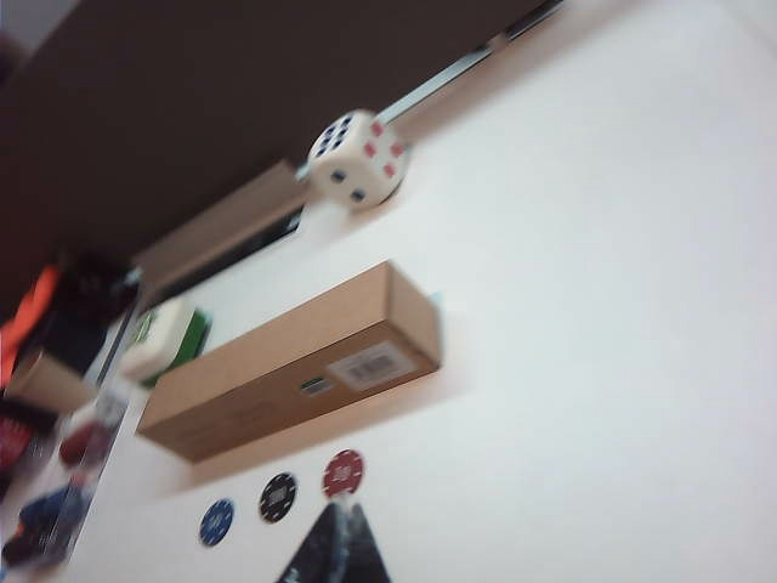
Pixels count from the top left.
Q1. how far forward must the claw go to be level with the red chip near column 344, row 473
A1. about 8.5in

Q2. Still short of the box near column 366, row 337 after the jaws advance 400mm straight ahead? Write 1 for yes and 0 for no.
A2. 0

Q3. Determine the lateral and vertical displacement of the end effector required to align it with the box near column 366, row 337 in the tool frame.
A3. left: 0.7in / down: 5.9in

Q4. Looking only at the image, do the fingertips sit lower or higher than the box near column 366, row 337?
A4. lower

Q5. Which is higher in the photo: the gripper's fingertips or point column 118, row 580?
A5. the gripper's fingertips

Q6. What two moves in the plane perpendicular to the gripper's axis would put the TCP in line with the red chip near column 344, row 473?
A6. left: 1.3in / down: 9.7in

